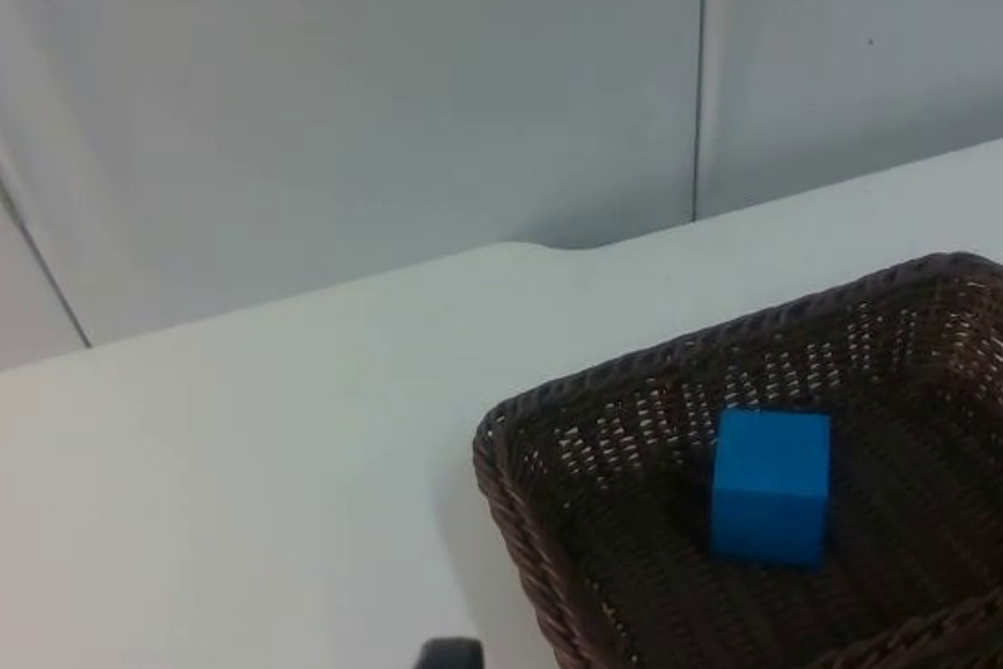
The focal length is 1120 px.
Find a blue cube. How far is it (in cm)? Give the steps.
Position in the image: (771, 476)
Endpoints: (766, 559), (775, 412)
Span in pixels = sqrt((775 - 766)^2 + (559 - 412)^2) = 147 px
Actual span: about 6.8 cm
Distance = focal length * actual span / span in pixels = 1120 * 6.8 / 147 = 51.8 cm
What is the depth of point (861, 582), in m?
0.515
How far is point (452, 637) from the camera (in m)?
0.551
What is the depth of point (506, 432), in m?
0.525
